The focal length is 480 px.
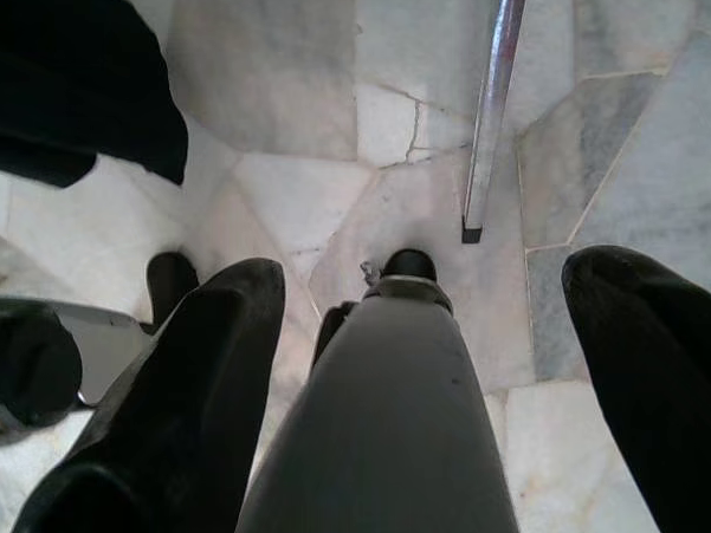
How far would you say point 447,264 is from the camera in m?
0.618

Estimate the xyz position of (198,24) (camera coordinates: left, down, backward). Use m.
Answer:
(0.208, -0.320, -0.624)

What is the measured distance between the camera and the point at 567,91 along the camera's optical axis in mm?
578

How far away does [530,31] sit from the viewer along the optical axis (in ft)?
1.884

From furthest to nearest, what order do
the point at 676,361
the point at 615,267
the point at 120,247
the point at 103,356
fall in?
1. the point at 120,247
2. the point at 103,356
3. the point at 615,267
4. the point at 676,361

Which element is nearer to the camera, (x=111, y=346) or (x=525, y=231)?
(x=111, y=346)

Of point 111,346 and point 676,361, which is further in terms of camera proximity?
point 111,346

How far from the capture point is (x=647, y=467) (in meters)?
0.074

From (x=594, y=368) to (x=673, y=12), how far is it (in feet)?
2.152

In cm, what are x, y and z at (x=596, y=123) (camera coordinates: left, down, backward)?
(-29.5, -17.5, -57.9)

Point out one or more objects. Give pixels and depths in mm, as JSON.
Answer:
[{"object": "marble floor", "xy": [286, 106], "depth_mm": 621}]

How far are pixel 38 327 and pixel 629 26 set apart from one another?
0.683 m

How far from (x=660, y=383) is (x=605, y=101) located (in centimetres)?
60.9

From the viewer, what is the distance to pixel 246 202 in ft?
2.109

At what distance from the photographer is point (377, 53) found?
59.8cm

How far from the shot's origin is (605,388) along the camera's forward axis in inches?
3.37

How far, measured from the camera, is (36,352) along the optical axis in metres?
0.340

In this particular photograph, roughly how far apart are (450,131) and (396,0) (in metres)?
0.176
